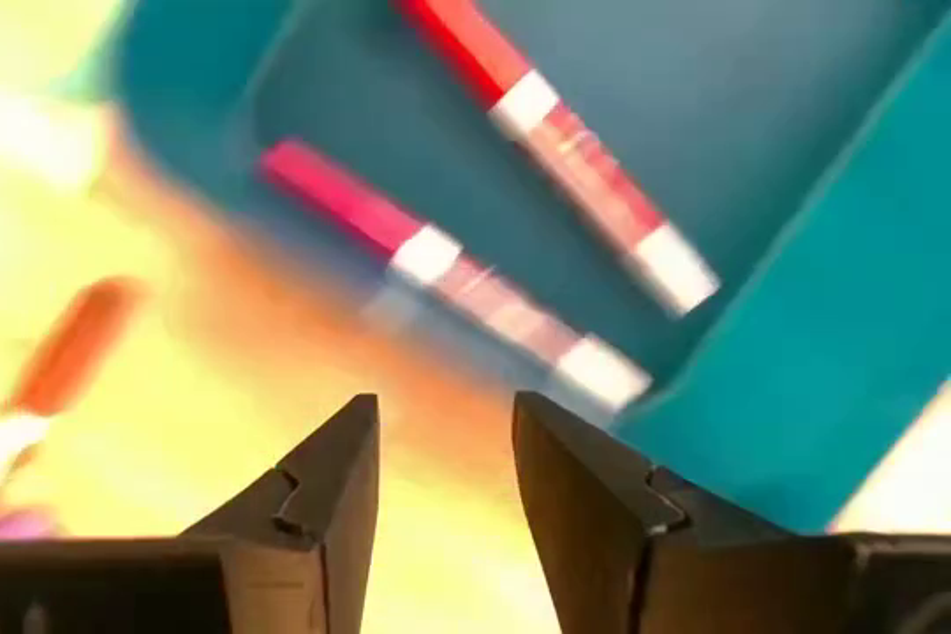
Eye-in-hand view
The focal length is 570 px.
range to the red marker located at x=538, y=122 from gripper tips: 3.9 inches
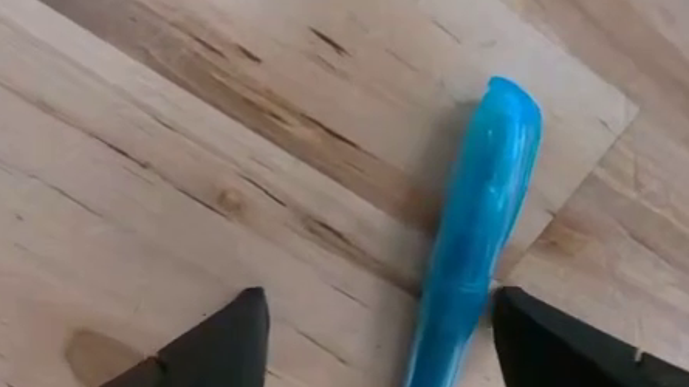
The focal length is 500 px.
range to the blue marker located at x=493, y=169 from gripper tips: 1.8 inches
